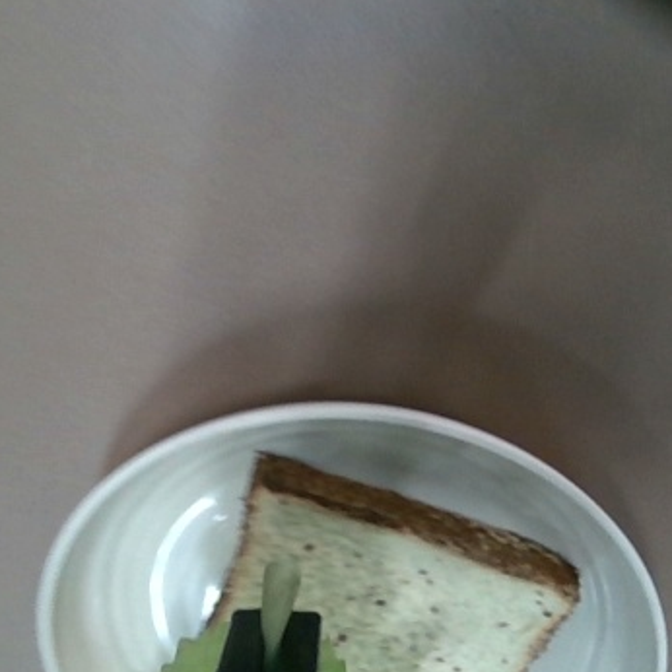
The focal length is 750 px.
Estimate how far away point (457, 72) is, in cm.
18.1
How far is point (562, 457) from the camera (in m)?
0.23
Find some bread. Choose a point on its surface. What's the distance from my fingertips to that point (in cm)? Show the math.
Where the fingertips would meet: pixel (279, 657), depth ≈ 16.4 cm
Bread: pixel (437, 603), depth ≈ 23.4 cm
Forward = object depth − fingertip depth = 23.4 − 16.4 = 7.0 cm
Right of the fingertips ≈ 4.5 cm
Down from the fingertips ≈ 0.8 cm
Total distance = √(forward² + right² + down²) = √(7.0² + 4.5² + 0.8²) = 8.4 cm
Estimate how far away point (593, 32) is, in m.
0.17
